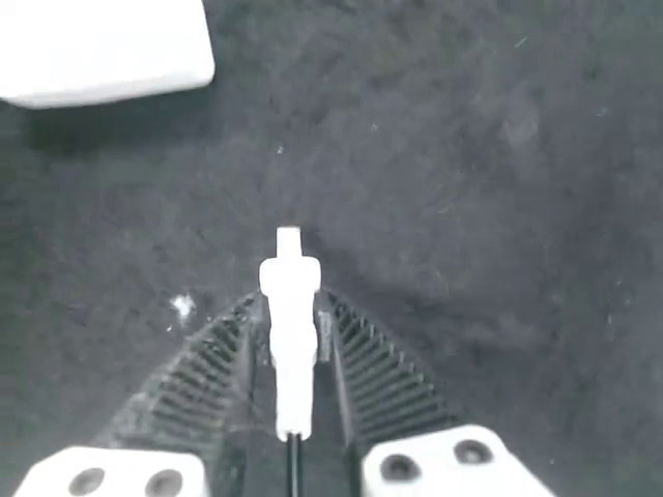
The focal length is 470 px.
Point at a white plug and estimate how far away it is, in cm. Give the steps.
Pixel: (288, 274)
Opposite edges: (290, 227), (290, 433)
Size in the image = 433 - 227 = 206 px
Physical size ≈ 5.1 cm
Distance = focal length × physical size / size in the image = 470 × 5.1 / 206 = 11.6 cm
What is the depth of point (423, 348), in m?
0.136
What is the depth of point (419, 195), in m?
0.132
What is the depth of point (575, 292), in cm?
14.1
